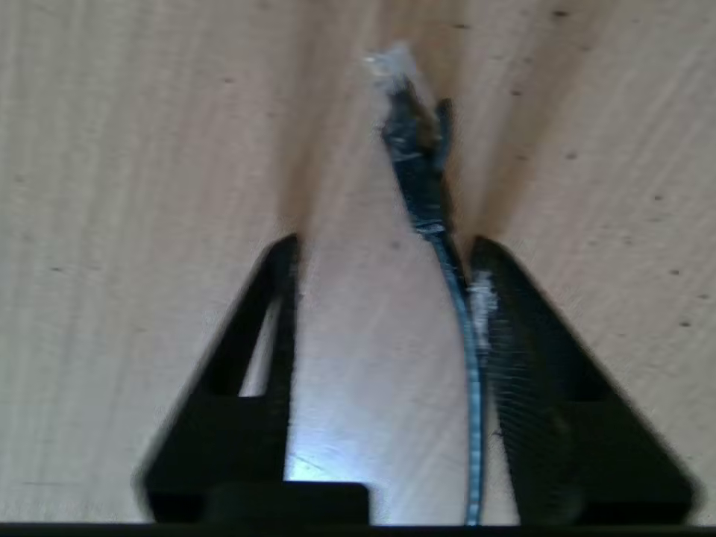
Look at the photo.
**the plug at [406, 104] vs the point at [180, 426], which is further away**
The plug at [406, 104]

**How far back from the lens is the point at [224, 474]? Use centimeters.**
7.3 cm

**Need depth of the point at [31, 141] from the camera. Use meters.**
0.118 m

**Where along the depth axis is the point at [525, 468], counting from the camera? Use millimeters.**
96 mm

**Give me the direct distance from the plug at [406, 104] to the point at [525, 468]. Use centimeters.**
8.3 cm

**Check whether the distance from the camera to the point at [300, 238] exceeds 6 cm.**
Yes

